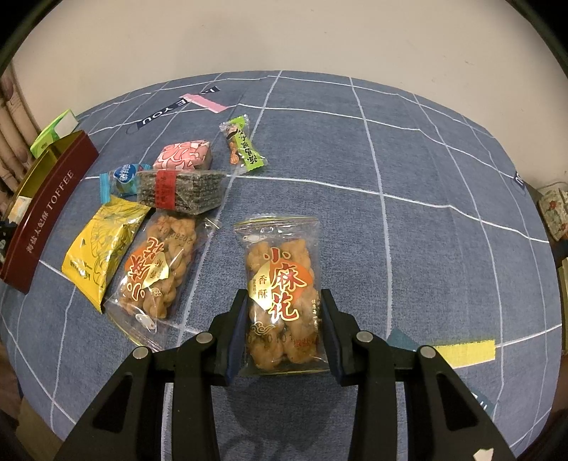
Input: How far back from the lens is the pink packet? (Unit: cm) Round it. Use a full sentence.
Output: Seen from the camera, the pink packet lies at a depth of 16 centimeters.
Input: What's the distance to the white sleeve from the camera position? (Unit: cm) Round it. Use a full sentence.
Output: I'd need a view that shows the white sleeve, and this one doesn't.
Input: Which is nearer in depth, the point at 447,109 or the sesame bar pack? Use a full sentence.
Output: In this photo, of the point at 447,109 and the sesame bar pack, the one closer to the camera is the sesame bar pack.
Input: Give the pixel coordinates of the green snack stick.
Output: 243,145
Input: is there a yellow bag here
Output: yes
